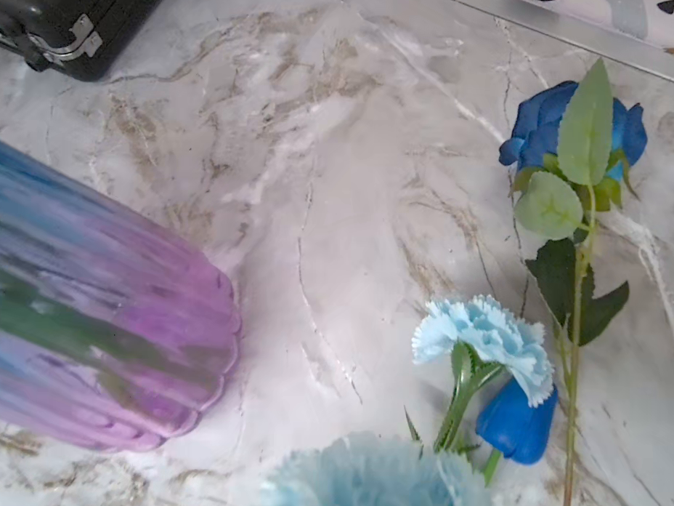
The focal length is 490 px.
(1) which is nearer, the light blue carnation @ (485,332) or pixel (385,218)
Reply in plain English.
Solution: Of the light blue carnation @ (485,332) and pixel (385,218), the lower depth value goes to the light blue carnation @ (485,332).
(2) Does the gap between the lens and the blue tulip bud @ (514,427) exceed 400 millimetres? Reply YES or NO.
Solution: NO.
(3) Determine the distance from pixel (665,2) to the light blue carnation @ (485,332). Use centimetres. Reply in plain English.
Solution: Measured point to point, pixel (665,2) and the light blue carnation @ (485,332) are 27.3 centimetres apart.
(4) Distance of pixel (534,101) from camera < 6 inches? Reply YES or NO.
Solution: NO.
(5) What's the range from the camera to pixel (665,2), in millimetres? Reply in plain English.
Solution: The depth of pixel (665,2) is 320 millimetres.
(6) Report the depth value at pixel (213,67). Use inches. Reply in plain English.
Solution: The range from the camera to pixel (213,67) is 14.3 inches.
